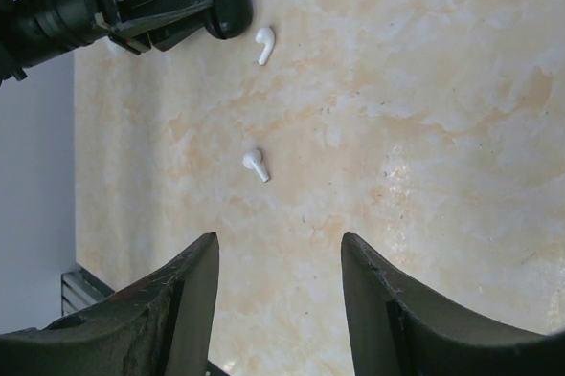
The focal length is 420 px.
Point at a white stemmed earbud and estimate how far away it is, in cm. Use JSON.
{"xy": [264, 37], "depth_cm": 34.0}
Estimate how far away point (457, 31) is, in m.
0.241
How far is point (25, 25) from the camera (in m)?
0.367
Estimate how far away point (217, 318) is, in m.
0.425
